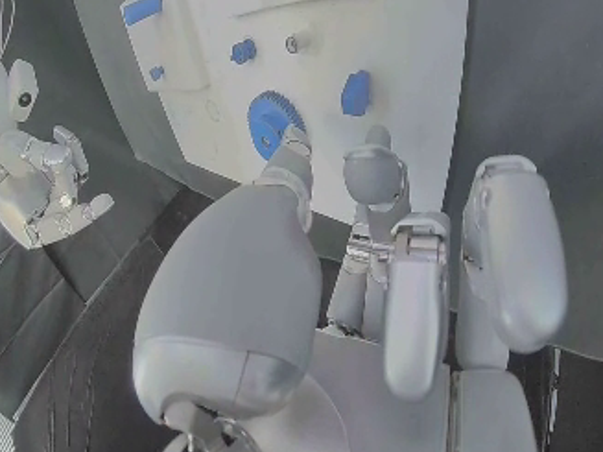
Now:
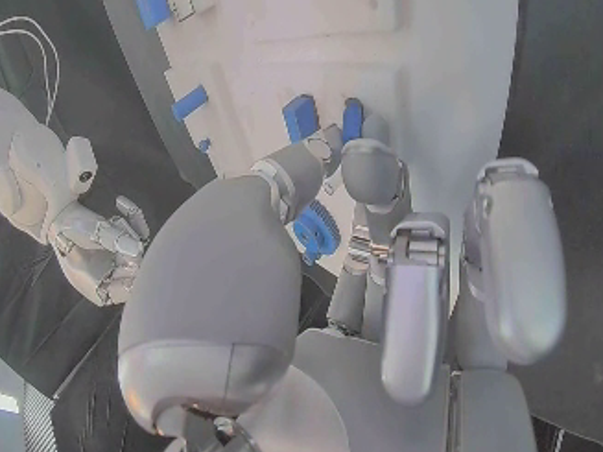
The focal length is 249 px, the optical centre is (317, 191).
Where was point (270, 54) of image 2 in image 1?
out of view
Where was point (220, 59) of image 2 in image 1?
out of view
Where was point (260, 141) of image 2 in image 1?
[215, 45]
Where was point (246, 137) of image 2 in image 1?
[200, 45]
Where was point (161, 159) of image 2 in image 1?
[116, 149]
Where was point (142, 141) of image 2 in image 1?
[97, 128]
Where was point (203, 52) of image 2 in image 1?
out of view
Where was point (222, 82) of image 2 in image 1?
out of view
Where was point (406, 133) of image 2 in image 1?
out of view
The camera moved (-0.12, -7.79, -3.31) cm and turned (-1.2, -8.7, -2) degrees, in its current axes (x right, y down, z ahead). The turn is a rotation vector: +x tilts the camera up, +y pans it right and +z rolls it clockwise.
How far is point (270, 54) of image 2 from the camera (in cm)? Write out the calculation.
Match in image 1: out of view, so can't triangulate
Estimated depth ≈ 16.7 cm
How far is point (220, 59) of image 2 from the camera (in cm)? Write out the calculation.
Match in image 1: out of view, so can't triangulate
Estimated depth ≈ 21.5 cm
